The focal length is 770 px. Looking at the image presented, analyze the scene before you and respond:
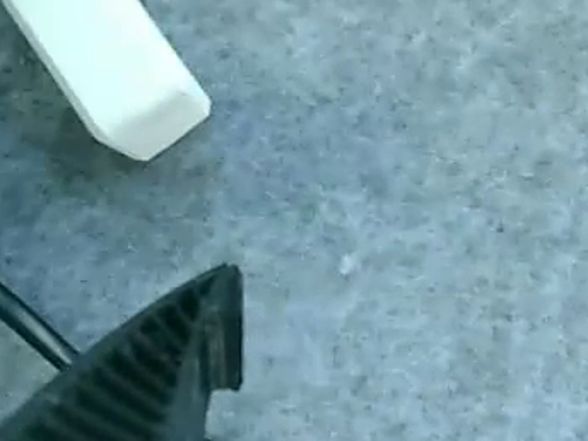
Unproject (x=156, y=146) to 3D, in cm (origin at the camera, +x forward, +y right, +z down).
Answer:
(15.1, -2.7, -1.5)

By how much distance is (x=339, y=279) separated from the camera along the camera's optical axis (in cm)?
17.2

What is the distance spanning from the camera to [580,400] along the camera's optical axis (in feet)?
0.572

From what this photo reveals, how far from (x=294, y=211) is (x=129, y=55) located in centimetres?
5.2

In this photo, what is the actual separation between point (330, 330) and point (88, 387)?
0.080 meters

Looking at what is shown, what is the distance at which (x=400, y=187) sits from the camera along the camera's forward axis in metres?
0.173

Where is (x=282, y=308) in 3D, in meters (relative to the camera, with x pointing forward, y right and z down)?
(0.171, -0.002, 0.019)

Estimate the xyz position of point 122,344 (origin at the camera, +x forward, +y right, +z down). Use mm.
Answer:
(106, -23, 16)

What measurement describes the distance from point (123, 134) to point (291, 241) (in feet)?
0.153

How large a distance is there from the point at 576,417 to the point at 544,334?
19 mm

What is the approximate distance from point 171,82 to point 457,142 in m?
0.068

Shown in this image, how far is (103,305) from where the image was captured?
0.553 ft

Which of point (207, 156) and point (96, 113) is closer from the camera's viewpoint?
point (96, 113)

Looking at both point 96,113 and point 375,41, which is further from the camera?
point 375,41

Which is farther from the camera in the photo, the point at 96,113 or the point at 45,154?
the point at 45,154

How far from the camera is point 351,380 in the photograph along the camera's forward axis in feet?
0.564

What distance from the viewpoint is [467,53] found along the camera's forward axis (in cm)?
17.4

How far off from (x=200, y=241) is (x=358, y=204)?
36 mm

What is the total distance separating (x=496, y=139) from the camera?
0.174 meters

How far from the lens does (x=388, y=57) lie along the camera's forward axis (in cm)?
17.3

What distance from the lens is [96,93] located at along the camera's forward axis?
14.0cm
